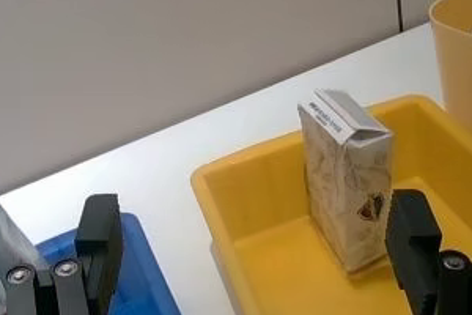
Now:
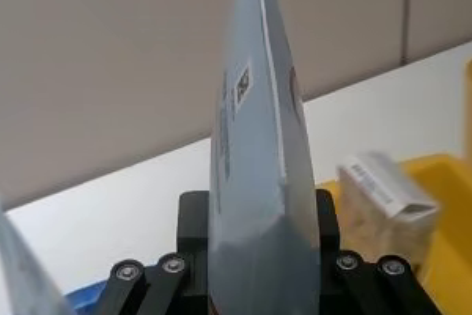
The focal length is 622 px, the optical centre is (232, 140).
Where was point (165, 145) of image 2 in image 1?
[160, 122]
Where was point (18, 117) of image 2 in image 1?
[9, 96]
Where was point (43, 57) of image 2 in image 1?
[27, 36]
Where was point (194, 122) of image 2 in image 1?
[186, 97]
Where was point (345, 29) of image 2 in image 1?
out of view
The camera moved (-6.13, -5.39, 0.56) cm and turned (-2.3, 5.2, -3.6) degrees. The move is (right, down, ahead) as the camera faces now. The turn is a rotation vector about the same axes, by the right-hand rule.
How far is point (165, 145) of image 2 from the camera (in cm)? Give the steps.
Same point in image 1: (160, 122)
Lens distortion: small
With the camera's turn undone = (160, 122) rotated by (2.3, -5.2, 3.6) degrees = (104, 90)
Parallax in x = 104 - 165 = -61 px
Pixels from centre = 104 - 232 = -128 px
Depth = (focal length * move right - pixels from centre * move ahead) / parallax = (622 * (-6.13) - (-128) * 0.56) / (-61) = (-3812.86 - (-71.68)) / (-61) = -3741.18 / (-61) = 61.3 cm
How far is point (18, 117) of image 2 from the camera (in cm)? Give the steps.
Same point in image 1: (9, 96)
Lens distortion: small
With the camera's turn undone = (9, 96) rotated by (2.3, -5.2, 3.6) degrees = (-54, 52)
Parallax in x = -54 - 18 = -72 px
Pixels from centre = -54 - 232 = -286 px
Depth = (focal length * move right - pixels from centre * move ahead) / parallax = (622 * (-6.13) - (-286) * 0.56) / (-72) = (-3812.86 - (-160.16)) / (-72) = -3652.7 / (-72) = 50.7 cm
